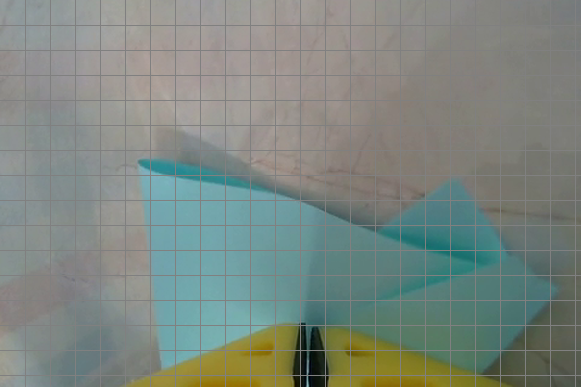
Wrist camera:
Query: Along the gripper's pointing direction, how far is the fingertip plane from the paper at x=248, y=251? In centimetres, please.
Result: about 1.1 centimetres
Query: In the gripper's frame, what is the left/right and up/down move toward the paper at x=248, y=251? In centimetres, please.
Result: left by 1.3 centimetres and up by 1.5 centimetres
